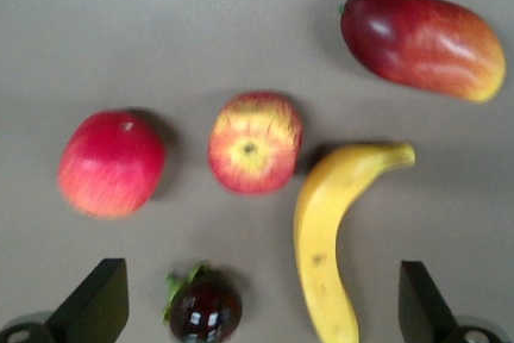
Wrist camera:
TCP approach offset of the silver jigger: Not in the image
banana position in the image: (330, 242)
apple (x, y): (255, 143)
